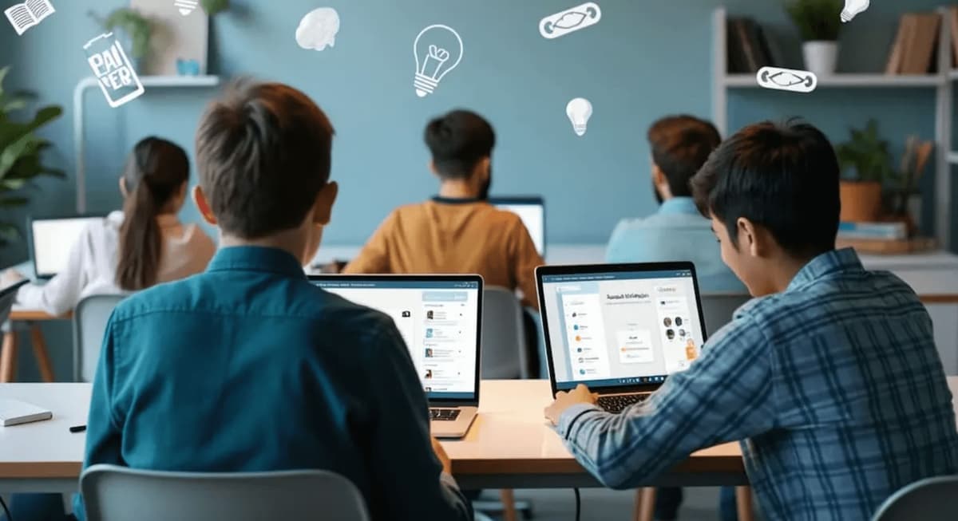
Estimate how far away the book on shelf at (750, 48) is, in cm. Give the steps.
Edges: (745, 16), (745, 73)
Physical size ≈ 23.2 cm
Apparent size = 73 - 16 = 57 px
Focal length ≈ 1180 px
Distance from the camera = focal length × physical size / apparent size = 1180 × 23.2 / 57 = 480.3 cm
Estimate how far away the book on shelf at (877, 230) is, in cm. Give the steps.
Edges: (838, 230), (907, 231)
Physical size ≈ 27.0 cm
Apparent size = √((907 - 838)² + (231 - 230)²) = 69 px
Distance from the camera = focal length × physical size / apparent size = 1180 × 27.0 / 69 = 461.7 cm
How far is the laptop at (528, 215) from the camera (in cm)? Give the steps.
Edges: (490, 196), (545, 255)
Physical size ≈ 31.5 cm
Apparent size = √((545 - 490)² + (255 - 196)²) = 81 px
Distance from the camera = focal length × physical size / apparent size = 1180 × 31.5 / 81 = 458.9 cm
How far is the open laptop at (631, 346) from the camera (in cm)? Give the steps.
Edges: (542, 335), (706, 335)
Physical size ≈ 31.1 cm
Apparent size = 706 - 542 = 164 px
Distance from the camera = focal length × physical size / apparent size = 1180 × 31.1 / 164 = 223.8 cm
